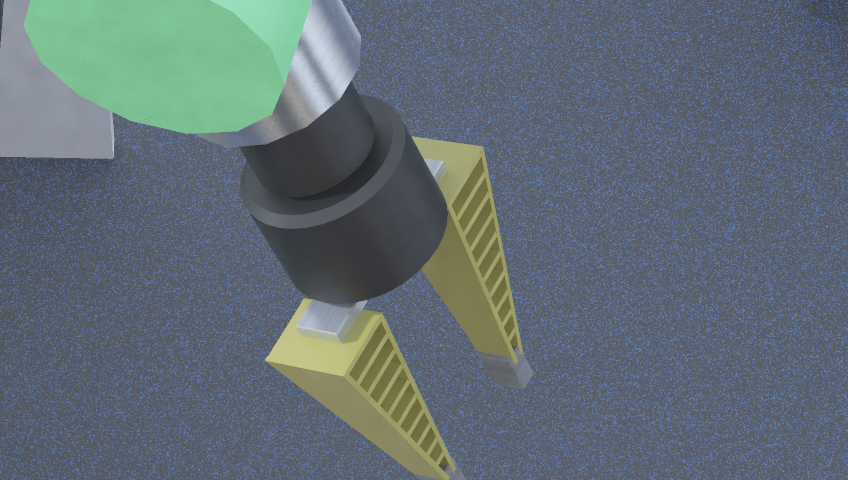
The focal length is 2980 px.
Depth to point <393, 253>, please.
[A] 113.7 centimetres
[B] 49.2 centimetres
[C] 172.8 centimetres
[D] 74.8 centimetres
A
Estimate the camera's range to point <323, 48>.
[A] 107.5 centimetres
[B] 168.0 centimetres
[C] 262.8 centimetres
A
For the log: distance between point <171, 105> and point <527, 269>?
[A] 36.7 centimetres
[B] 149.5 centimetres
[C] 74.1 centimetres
B
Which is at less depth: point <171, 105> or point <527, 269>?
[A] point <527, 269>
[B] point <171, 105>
B
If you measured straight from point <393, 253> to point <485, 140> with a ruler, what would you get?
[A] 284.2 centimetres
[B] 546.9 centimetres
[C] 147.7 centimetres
C
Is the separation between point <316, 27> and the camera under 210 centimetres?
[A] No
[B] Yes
B
